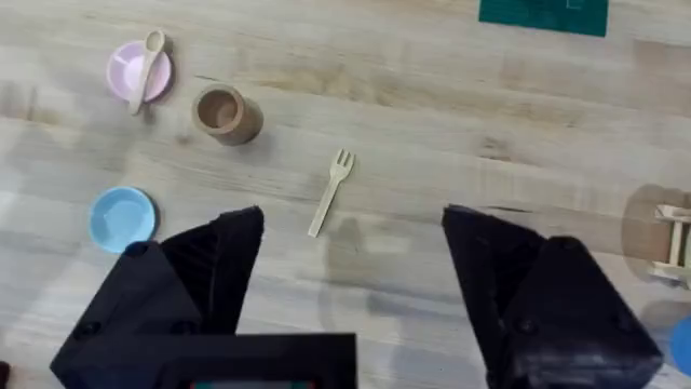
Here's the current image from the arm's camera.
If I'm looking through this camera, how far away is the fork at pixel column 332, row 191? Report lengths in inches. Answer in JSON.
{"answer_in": 18.8}
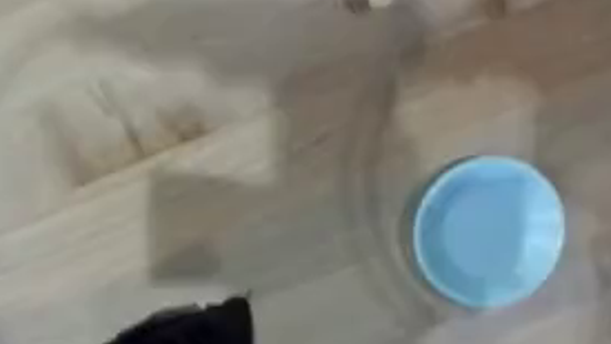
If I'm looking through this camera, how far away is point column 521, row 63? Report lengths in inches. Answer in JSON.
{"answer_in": 17.0}
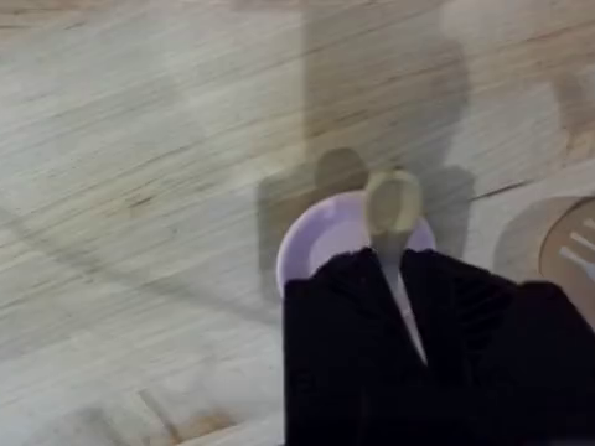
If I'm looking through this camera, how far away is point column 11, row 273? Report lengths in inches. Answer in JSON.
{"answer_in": 8.5}
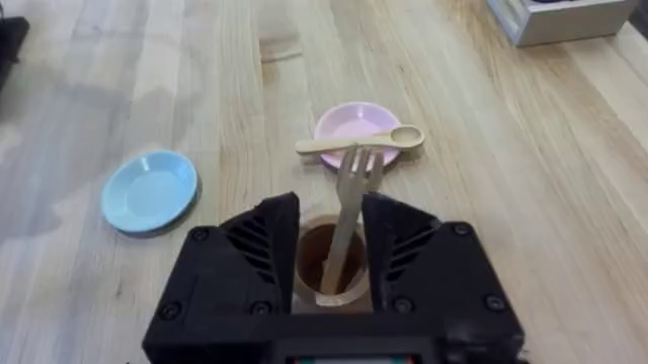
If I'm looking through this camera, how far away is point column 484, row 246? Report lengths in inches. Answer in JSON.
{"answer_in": 10.9}
